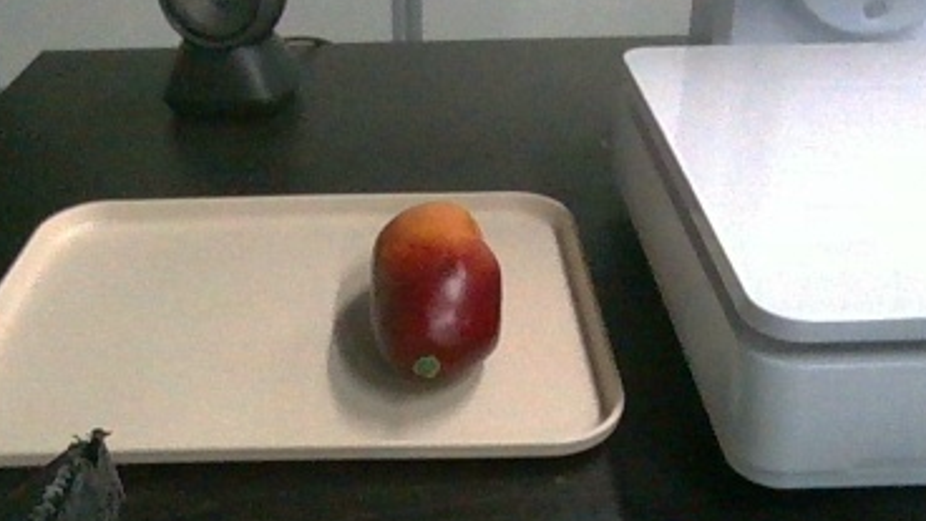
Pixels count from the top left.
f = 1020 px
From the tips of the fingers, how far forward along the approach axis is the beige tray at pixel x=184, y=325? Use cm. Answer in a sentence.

Counting only the direction the gripper points, the beige tray at pixel x=184, y=325 is ahead of the jaw tips by 33.6 cm.

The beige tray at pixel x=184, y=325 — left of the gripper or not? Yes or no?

Yes.

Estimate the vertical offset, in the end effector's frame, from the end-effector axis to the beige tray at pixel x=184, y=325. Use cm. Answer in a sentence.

The up/down move of the end effector in its own frame that lines it up with the beige tray at pixel x=184, y=325 is 21.5 cm down.

